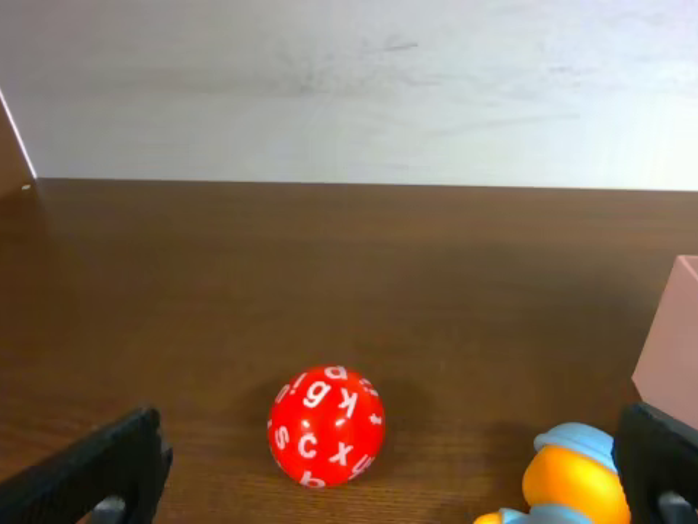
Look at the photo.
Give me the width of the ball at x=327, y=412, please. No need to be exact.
About 6 cm.
